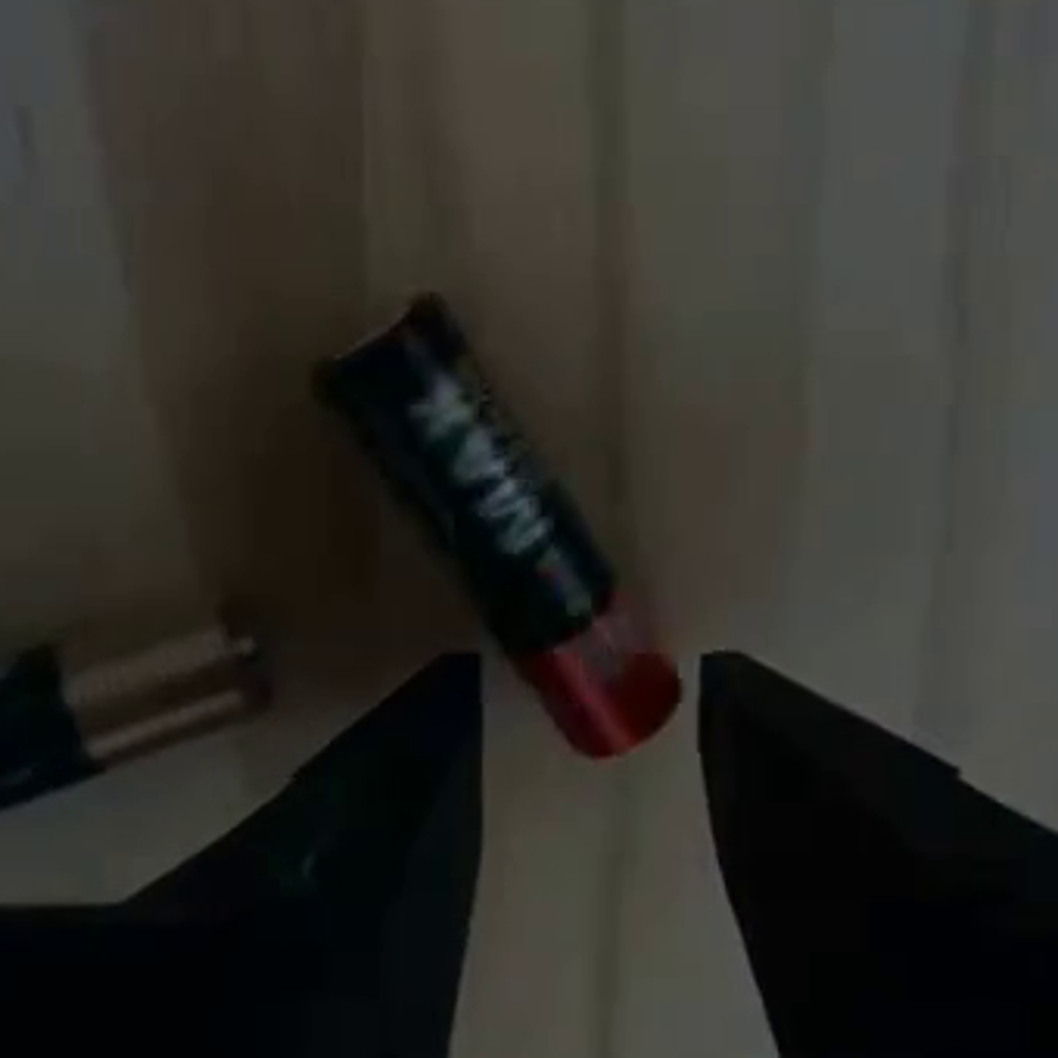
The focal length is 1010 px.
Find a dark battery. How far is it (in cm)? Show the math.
Pixel: (502, 530)
Edges: (373, 336), (649, 736)
Span in pixels = √((649 - 373)² + (736 - 336)²) = 486 px
Actual span ≈ 4.8 cm
Distance = focal length × actual span / span in pixels = 1010 × 4.8 / 486 = 10.0 cm
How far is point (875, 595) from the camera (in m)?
0.12
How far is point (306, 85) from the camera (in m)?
0.09
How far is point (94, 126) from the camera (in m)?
0.09
